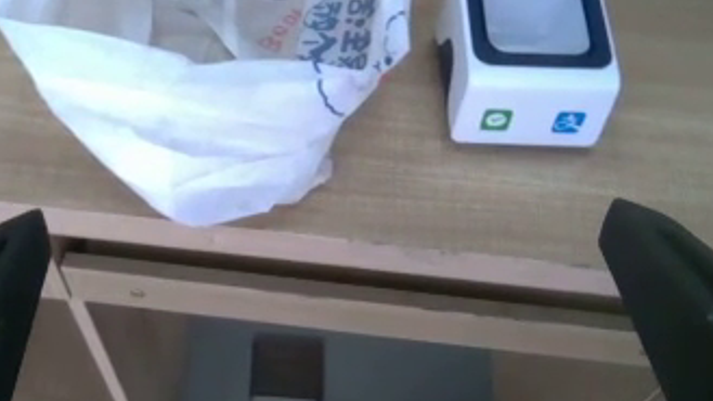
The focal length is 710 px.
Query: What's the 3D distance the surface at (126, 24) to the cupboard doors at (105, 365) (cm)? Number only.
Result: 34.4
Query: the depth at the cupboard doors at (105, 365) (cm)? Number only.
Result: 66.2
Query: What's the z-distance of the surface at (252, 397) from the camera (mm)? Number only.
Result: 1079
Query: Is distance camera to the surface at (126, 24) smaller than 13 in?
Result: No
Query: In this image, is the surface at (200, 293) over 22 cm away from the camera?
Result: Yes
